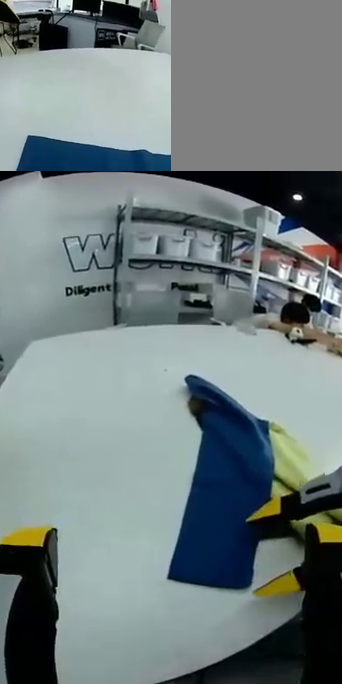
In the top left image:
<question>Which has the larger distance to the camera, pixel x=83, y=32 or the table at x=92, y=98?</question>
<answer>Looks like pixel x=83, y=32.</answer>
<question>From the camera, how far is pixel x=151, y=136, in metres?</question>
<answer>Approximately 0.224 m.</answer>
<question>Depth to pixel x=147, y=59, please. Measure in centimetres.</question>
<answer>Depth: 64.5 cm.</answer>
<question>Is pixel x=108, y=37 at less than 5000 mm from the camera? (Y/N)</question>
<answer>Y</answer>
